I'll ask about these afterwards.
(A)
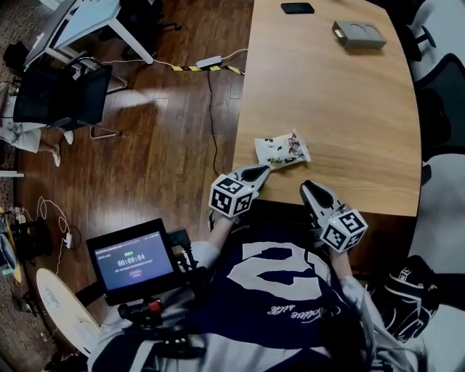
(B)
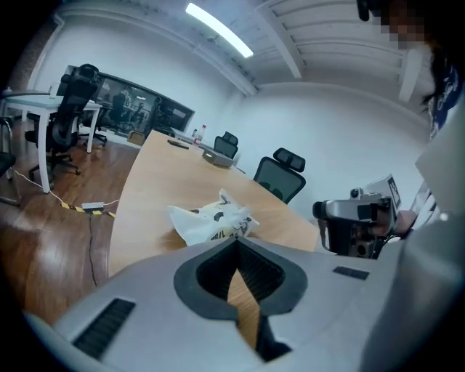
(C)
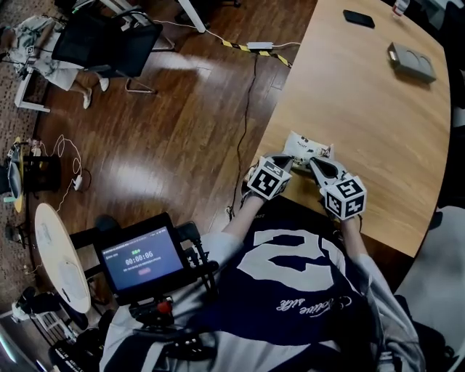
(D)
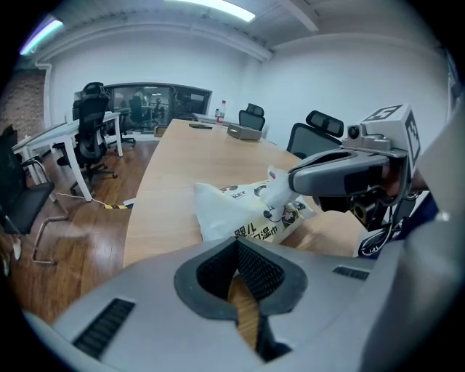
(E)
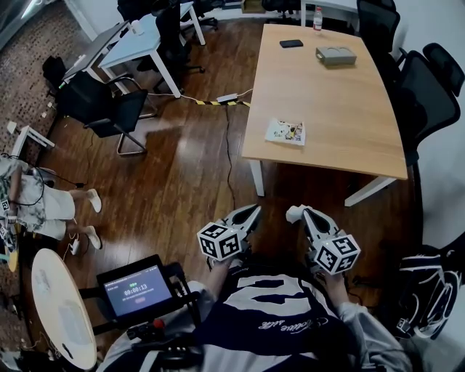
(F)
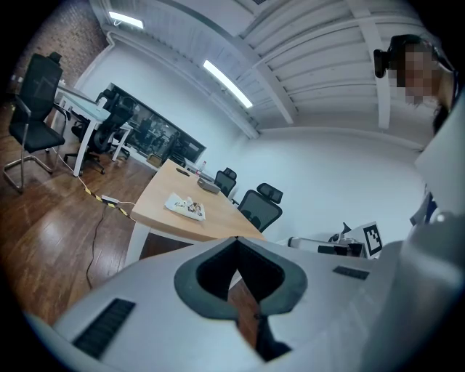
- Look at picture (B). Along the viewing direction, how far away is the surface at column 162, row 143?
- ~54.4 centimetres.
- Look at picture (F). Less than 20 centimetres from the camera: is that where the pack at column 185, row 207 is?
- No.
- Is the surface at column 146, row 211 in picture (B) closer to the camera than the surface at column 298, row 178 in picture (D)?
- No.
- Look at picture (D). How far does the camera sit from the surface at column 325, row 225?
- ~18.3 centimetres.
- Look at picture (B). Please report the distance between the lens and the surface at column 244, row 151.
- ~213.8 centimetres.
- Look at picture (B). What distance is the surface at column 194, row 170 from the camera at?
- ~42.2 centimetres.
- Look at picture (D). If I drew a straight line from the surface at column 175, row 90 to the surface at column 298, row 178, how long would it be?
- ~239.9 centimetres.
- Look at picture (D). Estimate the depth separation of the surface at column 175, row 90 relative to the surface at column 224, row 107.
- ~60.6 centimetres.
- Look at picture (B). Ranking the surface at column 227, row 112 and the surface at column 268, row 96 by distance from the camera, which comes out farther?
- The surface at column 227, row 112.
